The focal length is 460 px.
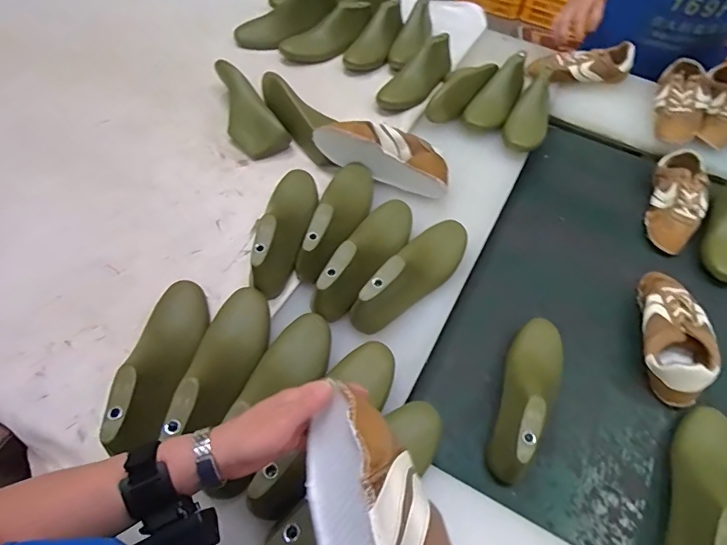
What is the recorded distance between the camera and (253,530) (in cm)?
53.8

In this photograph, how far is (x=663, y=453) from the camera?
662 millimetres

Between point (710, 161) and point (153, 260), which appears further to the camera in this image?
point (710, 161)

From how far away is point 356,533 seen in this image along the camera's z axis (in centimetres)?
32.9

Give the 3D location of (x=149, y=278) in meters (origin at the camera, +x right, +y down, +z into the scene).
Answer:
(-0.330, 0.009, 0.711)

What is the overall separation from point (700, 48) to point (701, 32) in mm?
45

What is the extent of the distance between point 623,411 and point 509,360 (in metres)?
0.19

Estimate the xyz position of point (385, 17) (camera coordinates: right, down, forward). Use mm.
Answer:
(52, -605, 1092)

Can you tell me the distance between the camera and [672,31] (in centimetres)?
110.6

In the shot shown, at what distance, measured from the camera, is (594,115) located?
103.8cm

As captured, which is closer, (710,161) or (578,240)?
(578,240)

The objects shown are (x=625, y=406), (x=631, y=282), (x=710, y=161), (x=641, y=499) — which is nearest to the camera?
(x=641, y=499)

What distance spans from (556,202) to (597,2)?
511mm

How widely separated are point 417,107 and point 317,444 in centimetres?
80.2

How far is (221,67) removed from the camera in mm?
901

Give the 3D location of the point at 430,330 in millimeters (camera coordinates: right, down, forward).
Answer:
(103, 88, 702)

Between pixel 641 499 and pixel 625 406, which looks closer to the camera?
pixel 641 499

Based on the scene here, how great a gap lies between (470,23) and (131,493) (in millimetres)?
1335

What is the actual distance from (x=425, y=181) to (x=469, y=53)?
55.4cm

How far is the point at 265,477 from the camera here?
488mm

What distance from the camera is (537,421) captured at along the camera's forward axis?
58.3 cm

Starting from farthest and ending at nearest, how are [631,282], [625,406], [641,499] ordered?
[631,282], [625,406], [641,499]

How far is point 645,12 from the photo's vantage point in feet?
3.83
